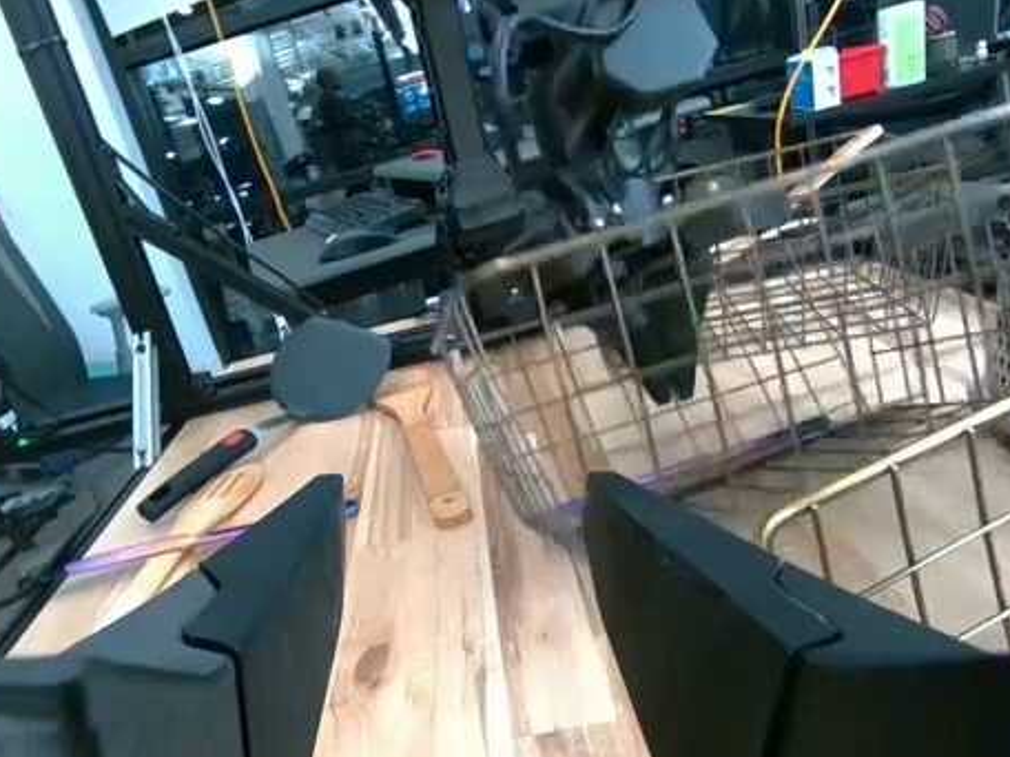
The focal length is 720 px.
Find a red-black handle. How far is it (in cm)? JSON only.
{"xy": [220, 457], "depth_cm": 61.2}
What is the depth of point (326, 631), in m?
0.09
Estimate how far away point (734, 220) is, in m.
0.37
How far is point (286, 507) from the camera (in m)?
0.09
